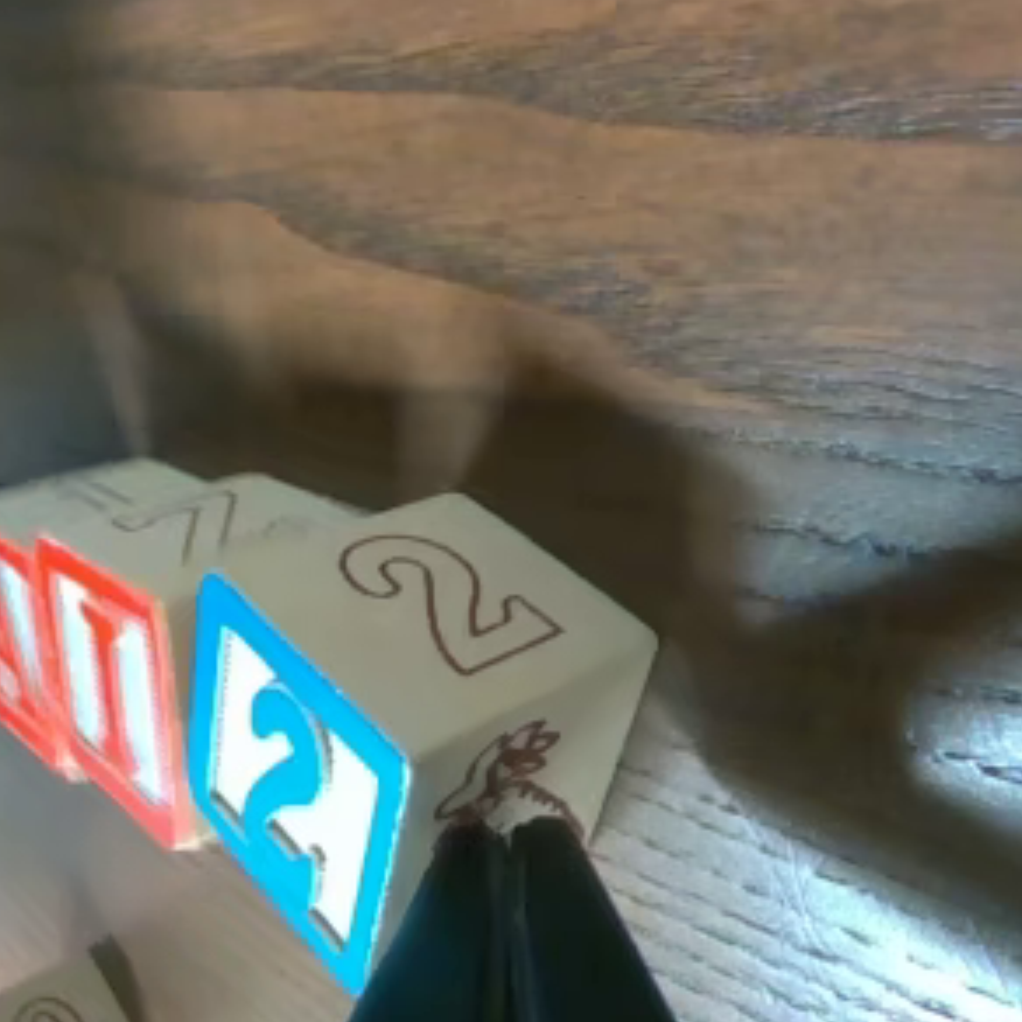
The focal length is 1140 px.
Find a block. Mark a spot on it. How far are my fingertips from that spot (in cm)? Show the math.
Where the fingertips would meet: pixel (491, 908), depth: about 9.5 cm
Block: pixel (421, 670), depth: about 9.2 cm
Ahead = object depth - fingertip depth = 9.2 - 9.5 = -0.3 cm
Right of the fingertips: about -0.6 cm
Down from the fingertips: about -2.0 cm
Straight-line distance = sqrt(ahead^2 + right^2 + down^2) = sqrt((-0.3)^2 + (-0.6)^2 + (-2.0)^2) = 2.1 cm
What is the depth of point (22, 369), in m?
0.199
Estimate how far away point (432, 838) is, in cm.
9.0
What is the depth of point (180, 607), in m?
0.110
